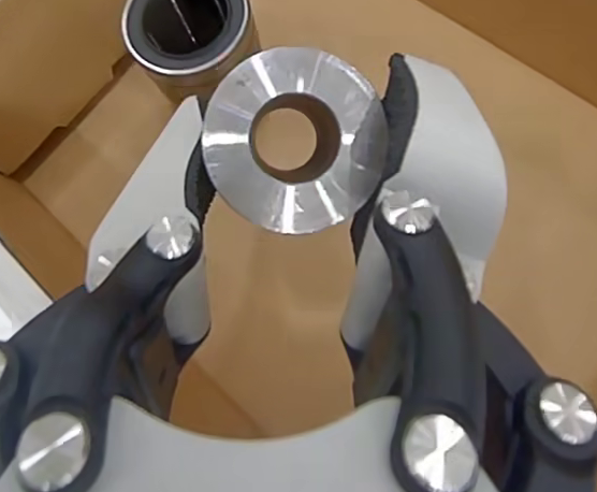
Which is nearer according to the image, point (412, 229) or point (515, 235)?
point (412, 229)

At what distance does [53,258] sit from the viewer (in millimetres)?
199

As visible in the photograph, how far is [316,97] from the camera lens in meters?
0.110

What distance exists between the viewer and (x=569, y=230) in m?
0.224

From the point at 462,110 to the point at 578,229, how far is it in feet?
0.499

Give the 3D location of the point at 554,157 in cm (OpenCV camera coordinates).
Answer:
(11.1, -3.7, 22.6)

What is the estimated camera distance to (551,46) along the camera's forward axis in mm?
205

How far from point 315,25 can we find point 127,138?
0.361 feet

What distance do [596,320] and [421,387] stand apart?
18.2 cm

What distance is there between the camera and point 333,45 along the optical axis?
23.9 centimetres

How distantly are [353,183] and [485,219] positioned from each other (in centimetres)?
3.0

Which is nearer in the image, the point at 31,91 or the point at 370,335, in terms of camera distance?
the point at 370,335

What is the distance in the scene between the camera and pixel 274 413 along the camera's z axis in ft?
0.762

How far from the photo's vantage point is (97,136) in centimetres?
24.9

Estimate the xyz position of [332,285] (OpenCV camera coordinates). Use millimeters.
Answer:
(13, 16, 233)

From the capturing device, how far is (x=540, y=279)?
0.225m

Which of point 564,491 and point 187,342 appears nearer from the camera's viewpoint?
point 564,491
